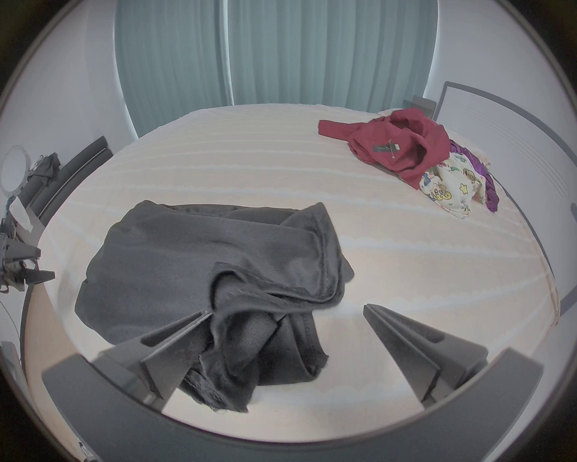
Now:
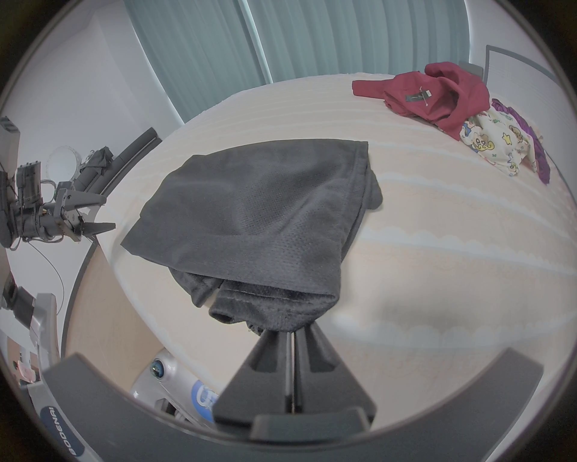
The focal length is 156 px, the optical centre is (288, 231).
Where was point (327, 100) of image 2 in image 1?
[292, 138]
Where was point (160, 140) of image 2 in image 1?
[110, 153]
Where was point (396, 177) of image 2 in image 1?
[369, 242]
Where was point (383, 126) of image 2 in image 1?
[351, 177]
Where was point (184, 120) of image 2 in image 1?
[138, 134]
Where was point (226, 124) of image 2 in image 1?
[185, 152]
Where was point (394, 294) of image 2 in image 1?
[377, 360]
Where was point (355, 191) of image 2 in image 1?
[339, 270]
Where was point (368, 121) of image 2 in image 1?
[336, 170]
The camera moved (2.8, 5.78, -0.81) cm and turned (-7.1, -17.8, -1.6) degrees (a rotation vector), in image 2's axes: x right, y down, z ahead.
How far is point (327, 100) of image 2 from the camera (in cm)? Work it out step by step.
In image 1: (292, 138)
Lens distortion: too large to triangulate
Estimated depth: about 34.4 cm
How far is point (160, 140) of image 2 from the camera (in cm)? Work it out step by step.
In image 1: (110, 153)
Lens distortion: too large to triangulate
Estimated depth: about 156.9 cm
